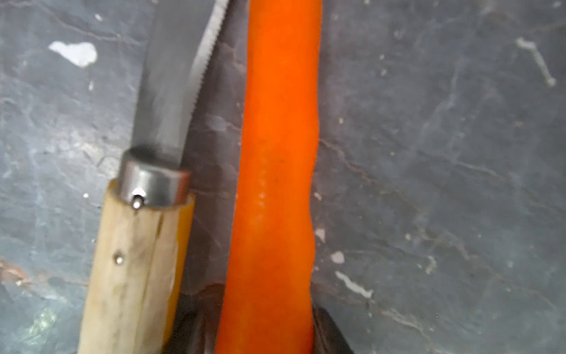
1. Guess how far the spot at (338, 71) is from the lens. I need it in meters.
Roughly 0.077 meters from the viewpoint.
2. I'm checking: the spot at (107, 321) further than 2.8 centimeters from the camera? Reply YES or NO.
YES
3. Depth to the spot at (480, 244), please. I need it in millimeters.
Its depth is about 96 millimeters.
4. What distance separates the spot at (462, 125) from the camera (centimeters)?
Its depth is about 8.5 centimeters.
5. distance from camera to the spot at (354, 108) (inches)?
3.2 inches.
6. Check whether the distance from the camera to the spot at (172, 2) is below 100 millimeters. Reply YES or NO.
YES
